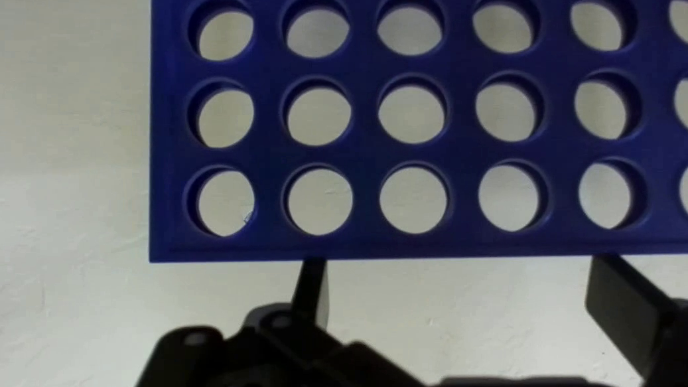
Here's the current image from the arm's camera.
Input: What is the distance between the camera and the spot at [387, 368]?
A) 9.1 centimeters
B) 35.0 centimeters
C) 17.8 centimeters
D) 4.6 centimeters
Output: A)
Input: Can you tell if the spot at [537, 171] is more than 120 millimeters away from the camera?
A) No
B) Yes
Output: B)
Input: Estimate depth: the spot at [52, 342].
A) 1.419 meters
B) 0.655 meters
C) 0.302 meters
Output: C)
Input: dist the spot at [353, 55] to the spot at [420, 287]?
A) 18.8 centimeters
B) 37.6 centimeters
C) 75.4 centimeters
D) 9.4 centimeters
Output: A)
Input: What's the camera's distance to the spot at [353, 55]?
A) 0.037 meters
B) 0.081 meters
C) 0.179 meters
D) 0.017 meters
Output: C)
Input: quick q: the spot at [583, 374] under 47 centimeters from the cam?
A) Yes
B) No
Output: A)
